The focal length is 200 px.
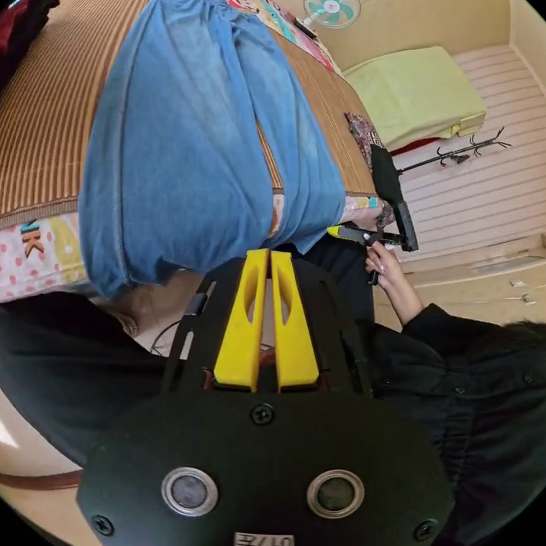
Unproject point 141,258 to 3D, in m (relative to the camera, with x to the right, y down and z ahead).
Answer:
(-0.156, -0.015, 0.211)

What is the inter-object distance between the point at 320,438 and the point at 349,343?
4.0 cm

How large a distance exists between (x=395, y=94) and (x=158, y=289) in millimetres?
2258

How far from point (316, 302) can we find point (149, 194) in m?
0.215

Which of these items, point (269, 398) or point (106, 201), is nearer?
point (269, 398)

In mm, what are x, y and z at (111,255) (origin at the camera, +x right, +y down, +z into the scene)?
(-178, -16, 181)

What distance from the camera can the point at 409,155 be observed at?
59.01 inches

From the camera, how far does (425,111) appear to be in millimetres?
1058

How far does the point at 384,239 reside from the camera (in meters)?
0.434

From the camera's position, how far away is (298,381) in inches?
2.49

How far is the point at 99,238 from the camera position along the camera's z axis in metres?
0.165

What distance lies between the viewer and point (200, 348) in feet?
0.234

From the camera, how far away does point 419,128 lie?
1.158 m

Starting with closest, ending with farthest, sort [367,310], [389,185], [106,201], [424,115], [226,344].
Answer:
1. [226,344]
2. [106,201]
3. [367,310]
4. [389,185]
5. [424,115]

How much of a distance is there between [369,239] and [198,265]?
1.242 ft

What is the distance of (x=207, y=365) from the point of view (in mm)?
66

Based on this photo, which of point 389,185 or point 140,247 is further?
point 389,185

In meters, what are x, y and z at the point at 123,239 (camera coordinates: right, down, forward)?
(-0.165, -0.034, 0.186)

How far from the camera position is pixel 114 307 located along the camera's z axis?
2.076 ft

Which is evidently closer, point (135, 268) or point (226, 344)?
point (226, 344)

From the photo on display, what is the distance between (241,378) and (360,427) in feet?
0.133

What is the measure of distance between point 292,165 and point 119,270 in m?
0.336

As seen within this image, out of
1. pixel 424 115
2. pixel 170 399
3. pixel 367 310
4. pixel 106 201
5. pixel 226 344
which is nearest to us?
pixel 170 399
